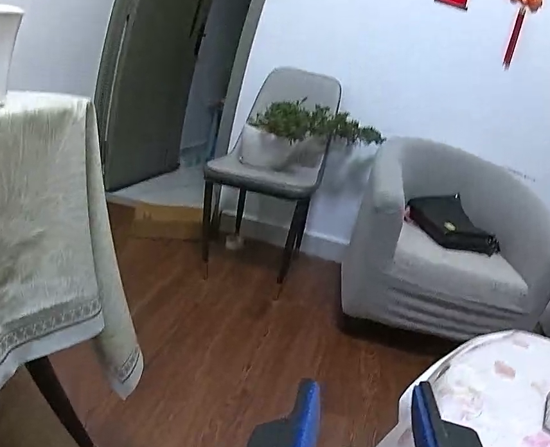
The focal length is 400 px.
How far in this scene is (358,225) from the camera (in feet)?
4.298

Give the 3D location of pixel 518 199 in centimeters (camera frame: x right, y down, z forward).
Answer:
(92.2, -12.4, 131.8)

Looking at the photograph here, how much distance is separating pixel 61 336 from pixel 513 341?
592 mm

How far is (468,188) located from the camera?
1485 millimetres

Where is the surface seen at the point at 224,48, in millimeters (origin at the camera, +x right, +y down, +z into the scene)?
(-469, -1427, 2999)

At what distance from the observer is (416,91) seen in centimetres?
154.7

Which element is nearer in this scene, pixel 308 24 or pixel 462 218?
pixel 462 218

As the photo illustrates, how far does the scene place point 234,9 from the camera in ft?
9.399

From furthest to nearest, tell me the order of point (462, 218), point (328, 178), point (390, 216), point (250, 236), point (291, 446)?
1. point (250, 236)
2. point (328, 178)
3. point (462, 218)
4. point (390, 216)
5. point (291, 446)

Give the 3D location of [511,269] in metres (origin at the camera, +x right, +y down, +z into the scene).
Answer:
(0.812, 0.140, 1.183)

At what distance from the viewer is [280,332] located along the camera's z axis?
1.255m

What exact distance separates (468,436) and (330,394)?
1.021m

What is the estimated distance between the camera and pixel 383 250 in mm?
1122

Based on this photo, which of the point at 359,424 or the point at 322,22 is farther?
the point at 322,22

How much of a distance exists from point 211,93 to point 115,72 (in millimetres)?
1158

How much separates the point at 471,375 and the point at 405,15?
1.565 metres

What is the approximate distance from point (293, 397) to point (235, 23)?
9.664 feet

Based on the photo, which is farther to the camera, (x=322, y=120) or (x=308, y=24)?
(x=308, y=24)

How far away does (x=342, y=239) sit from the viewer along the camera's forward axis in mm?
1814

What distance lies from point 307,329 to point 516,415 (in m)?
1.003

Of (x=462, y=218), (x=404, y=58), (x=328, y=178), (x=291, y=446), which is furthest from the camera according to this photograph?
(x=328, y=178)

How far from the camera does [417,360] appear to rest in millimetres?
1196

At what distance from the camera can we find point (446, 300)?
1114 millimetres
